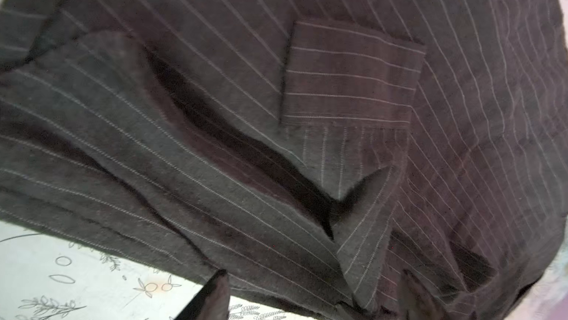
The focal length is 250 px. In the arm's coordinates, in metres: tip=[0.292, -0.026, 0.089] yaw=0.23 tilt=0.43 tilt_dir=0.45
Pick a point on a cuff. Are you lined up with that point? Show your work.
Cuff: at (350, 77)
Spot straight below the gripper: (269, 193)
Gap right in the image ≈ 0.051 m
Gap up in the image ≈ 0.061 m
Image right, in the arm's axes = (cos(yaw), sin(yaw)) = (cos(0.23), sin(0.23)) = (0.974, 0.228)
Image up, in the arm's axes = (-sin(yaw), cos(yaw)) = (-0.228, 0.974)
Move = gap right × image right + gap up × image up = 0.051 × (0.974, 0.228) + 0.061 × (-0.228, 0.974) = (0.036, 0.071) m
Target = tip + move = (0.292, -0.026) + (0.036, 0.071) = (0.328, 0.045) m
Distance to move = √(0.036² + 0.071²) = 0.080 m
Lined up (within 0.02 m)? 0.080 ≥ 0.02, so no
